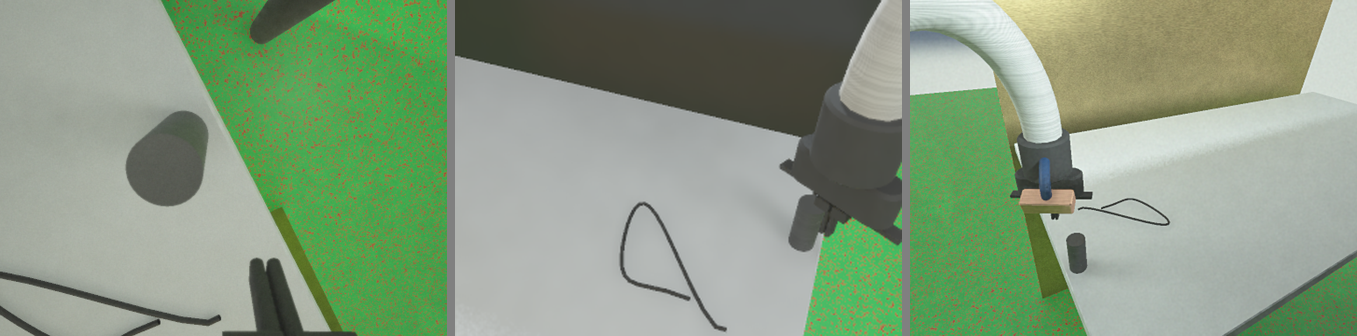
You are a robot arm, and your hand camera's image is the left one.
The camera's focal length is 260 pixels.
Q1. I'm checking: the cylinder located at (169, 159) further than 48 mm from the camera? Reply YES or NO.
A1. YES

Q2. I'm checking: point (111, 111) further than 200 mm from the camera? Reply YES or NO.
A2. NO

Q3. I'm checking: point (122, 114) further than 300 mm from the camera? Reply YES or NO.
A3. NO

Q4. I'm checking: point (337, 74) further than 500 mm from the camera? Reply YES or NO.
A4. YES

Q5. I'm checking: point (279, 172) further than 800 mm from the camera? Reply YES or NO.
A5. YES

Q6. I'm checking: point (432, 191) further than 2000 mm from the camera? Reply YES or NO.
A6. NO

